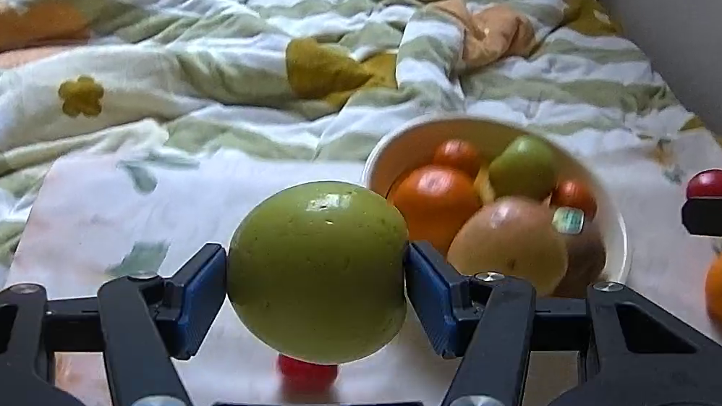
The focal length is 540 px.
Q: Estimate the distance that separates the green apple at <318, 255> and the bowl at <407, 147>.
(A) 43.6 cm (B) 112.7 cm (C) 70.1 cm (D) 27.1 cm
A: D
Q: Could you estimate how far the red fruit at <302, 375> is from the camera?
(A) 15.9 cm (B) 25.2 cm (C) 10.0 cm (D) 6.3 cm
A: B
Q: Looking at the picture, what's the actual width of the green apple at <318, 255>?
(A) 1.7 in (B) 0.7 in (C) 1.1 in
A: A
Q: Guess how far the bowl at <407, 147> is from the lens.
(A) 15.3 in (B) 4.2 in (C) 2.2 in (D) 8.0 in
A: A
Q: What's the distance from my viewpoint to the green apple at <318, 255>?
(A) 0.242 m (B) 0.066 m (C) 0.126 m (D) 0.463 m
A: C
